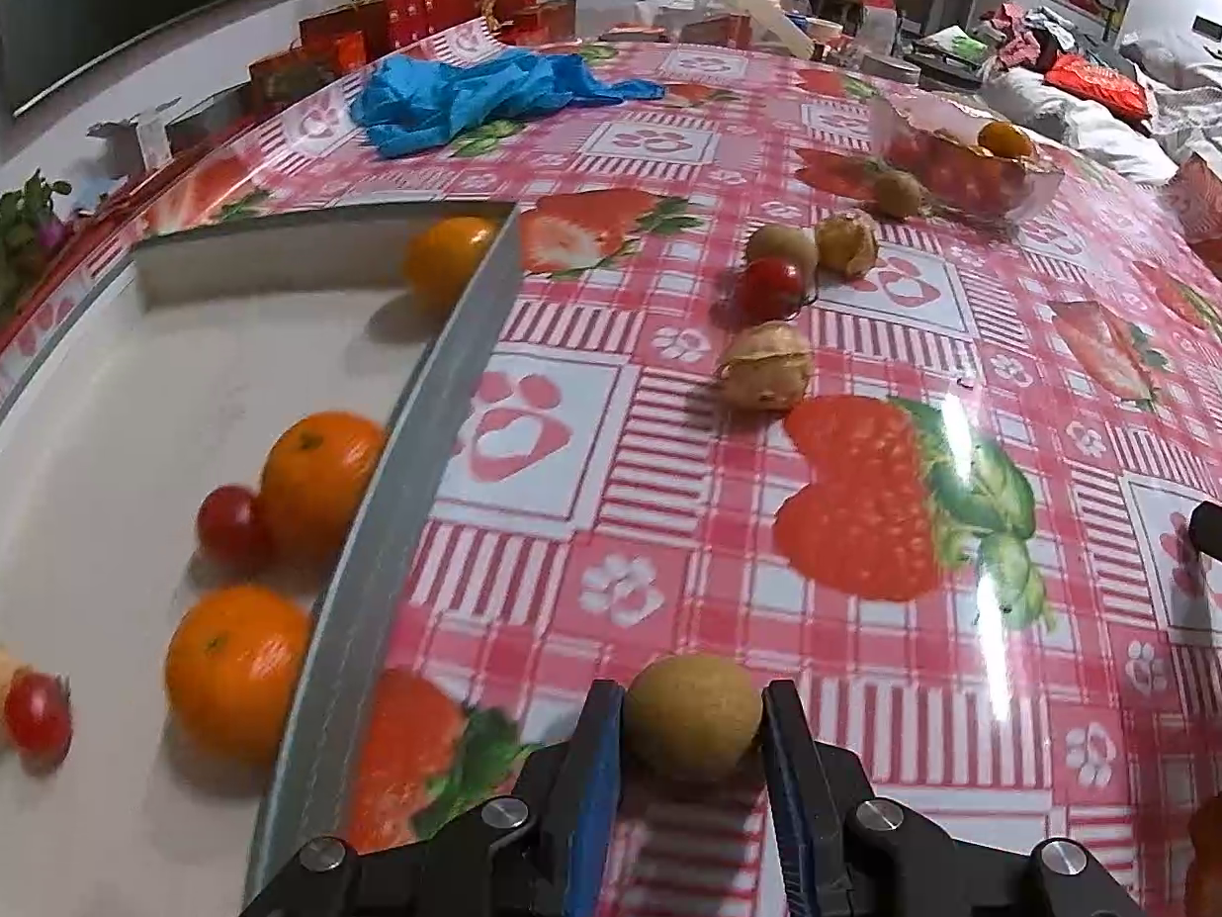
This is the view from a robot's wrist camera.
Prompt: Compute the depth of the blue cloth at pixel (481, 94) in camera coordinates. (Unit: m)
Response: 0.292 metres

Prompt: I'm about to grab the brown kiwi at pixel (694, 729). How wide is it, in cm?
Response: 2.5 centimetres

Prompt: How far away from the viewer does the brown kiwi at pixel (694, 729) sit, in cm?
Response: 10.4 centimetres

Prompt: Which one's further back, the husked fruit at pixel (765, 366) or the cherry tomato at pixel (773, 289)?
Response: the cherry tomato

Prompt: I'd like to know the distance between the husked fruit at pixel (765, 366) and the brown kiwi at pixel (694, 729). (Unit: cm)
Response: 10.8 centimetres

